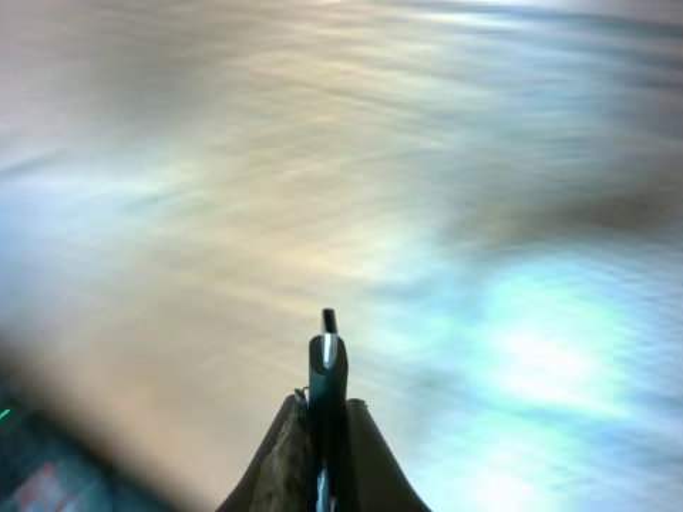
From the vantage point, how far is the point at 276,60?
0.133 metres

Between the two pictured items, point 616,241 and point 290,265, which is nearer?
point 616,241

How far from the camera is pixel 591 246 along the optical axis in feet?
0.355

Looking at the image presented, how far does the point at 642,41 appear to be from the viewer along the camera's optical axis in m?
0.089

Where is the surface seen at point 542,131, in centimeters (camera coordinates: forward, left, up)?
(10.4, -4.5, 2.8)

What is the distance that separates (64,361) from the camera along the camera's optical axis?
1.008 feet

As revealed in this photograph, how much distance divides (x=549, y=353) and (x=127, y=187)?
171mm

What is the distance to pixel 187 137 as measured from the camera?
164 millimetres

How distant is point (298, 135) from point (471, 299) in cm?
7.0

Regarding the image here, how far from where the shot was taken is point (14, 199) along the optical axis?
0.833 ft

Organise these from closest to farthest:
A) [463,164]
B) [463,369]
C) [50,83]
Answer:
[463,164] < [463,369] < [50,83]

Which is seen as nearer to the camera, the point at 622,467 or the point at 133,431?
the point at 622,467

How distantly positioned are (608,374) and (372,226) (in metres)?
0.074

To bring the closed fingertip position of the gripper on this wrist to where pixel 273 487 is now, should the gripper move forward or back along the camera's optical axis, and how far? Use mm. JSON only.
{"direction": "back", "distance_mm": 36}

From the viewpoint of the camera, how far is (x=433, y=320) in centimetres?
14.0

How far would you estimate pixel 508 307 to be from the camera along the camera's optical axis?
0.411 feet

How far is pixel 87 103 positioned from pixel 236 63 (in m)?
0.085

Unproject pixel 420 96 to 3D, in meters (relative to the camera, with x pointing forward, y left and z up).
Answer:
(0.115, -0.020, 0.040)

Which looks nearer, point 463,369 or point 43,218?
point 463,369

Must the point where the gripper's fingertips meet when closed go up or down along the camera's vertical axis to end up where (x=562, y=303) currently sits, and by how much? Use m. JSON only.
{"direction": "up", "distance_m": 0.022}

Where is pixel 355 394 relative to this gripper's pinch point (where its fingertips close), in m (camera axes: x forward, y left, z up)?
(0.075, -0.006, -0.017)

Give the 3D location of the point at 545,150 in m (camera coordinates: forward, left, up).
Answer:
(0.105, -0.046, 0.024)

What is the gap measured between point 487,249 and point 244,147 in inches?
3.29

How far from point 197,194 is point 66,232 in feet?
0.362

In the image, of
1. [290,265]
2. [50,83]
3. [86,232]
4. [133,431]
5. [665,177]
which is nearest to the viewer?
[665,177]

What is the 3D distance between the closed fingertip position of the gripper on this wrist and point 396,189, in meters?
0.065

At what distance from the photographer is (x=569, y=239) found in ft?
0.362
